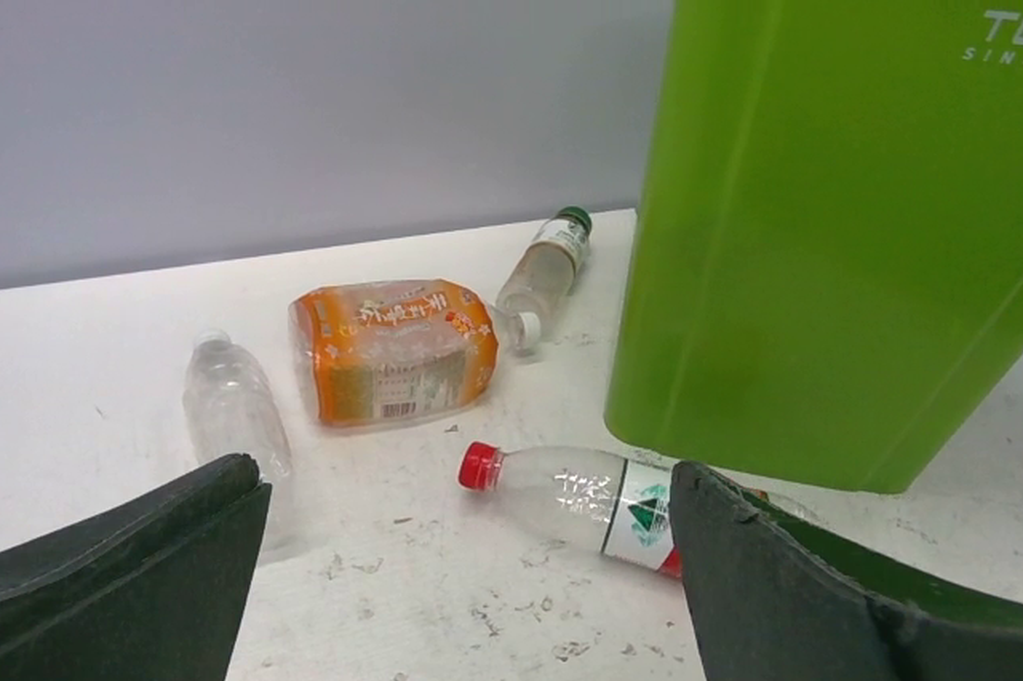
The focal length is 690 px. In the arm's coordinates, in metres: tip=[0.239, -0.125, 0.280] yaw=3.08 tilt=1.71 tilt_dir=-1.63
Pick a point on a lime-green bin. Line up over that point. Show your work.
Lime-green bin: pixel (907, 171)
Going straight down, the gripper lands: below the image
Offset right in the image: about 0.215 m
Offset up in the image: about 0.232 m
Image right, in the arm's axes = (cos(yaw), sin(yaw)) = (cos(3.08), sin(3.08)) = (-0.998, 0.062)
Image up, in the arm's axes = (-sin(yaw), cos(yaw)) = (-0.062, -0.998)
Move = offset right * image right + offset up * image up = 0.215 * (-0.998, 0.062) + 0.232 * (-0.062, -0.998) = (-0.229, -0.218) m
New position = tip + move = (0.239, -0.125) + (-0.229, -0.218) = (0.010, -0.343) m
Length of the move = sqrt((-0.229)^2 + (-0.218)^2) = 0.316 m
Already lined up (within 0.02 m)? 0.316 >= 0.02, so no
